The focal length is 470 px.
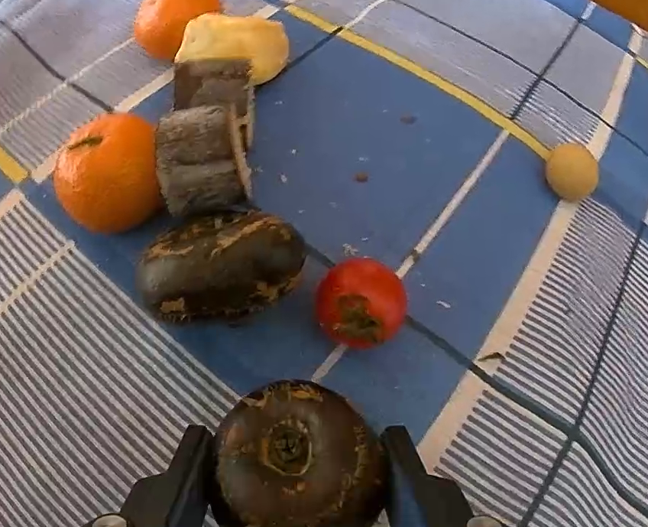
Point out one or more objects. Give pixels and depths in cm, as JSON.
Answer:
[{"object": "red tomato", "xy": [361, 302], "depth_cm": 12.4}, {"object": "pale round fruit", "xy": [571, 170], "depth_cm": 17.1}, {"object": "dark oblong fruit", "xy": [221, 265], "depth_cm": 10.9}, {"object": "dark round fruit", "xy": [302, 470], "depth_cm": 9.6}]

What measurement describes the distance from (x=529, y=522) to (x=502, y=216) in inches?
4.30

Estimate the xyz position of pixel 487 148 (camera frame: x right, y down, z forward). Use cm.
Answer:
(7.0, -5.0, 18.7)

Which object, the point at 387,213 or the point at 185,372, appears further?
the point at 387,213

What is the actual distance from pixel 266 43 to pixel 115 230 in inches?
3.78

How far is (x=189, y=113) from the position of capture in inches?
5.06

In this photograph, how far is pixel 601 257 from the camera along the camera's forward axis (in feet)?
0.549

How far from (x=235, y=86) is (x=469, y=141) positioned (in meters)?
0.099

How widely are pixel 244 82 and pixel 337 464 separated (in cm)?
12.1

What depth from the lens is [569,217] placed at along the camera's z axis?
175 millimetres

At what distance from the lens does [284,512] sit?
91 millimetres

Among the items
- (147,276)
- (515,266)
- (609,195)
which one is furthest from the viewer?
(609,195)

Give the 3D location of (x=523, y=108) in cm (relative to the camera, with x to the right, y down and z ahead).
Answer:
(9.5, -7.5, 20.2)

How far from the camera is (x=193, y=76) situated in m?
0.146

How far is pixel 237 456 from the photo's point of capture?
9.8 cm

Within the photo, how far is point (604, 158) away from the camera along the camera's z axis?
193mm

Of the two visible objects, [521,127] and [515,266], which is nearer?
[515,266]

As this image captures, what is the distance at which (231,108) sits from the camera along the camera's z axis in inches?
5.16
